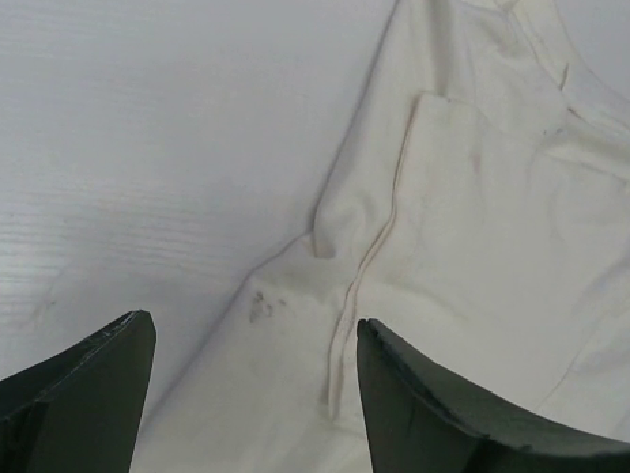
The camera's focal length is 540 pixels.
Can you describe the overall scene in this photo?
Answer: A pale cream garment with visible folds and seams lies on a light, whitish surface. Two dark gripper fingers reach into view from the bottom of the picture.
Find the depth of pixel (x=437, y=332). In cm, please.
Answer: Approximately 30.3 cm.
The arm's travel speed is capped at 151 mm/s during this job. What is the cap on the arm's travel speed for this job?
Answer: The arm's travel speed is capped at 151 mm/s.
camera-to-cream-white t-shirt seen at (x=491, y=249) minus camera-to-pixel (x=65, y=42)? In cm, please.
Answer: 8.4 cm more distance.
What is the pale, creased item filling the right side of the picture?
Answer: A cream-white piece of clothing
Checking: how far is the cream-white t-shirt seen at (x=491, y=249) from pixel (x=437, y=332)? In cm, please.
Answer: approx 6.0 cm
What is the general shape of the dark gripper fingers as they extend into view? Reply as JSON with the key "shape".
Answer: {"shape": "tapered"}
